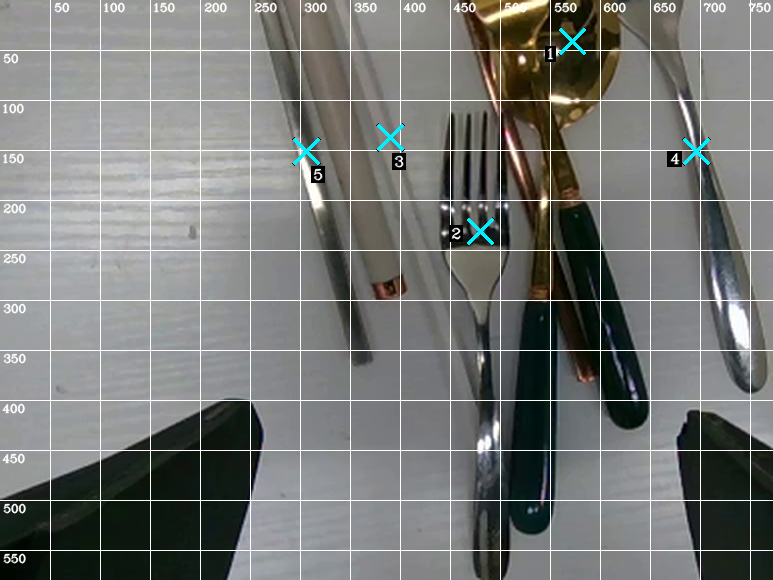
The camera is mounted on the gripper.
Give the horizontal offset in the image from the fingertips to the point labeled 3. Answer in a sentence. For the fingers to line up with the point labeled 3, the hand should shift 2.8cm to the left.
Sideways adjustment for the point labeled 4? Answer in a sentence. Laterally, the point labeled 4 lies away from the gripper tips by 7.3cm to the right.
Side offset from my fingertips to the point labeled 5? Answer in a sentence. The lateral offset of the point labeled 5 from the gripper fingertips is 5.3cm to the left.
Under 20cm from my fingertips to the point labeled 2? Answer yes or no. Yes
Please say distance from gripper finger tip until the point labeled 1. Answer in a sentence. The point labeled 1 sits 13.5cm from the gripper's fingertips.
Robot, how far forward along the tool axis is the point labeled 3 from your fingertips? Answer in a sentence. For the fingertips to be even with the point labeled 3, the arm must advance 12.3cm.
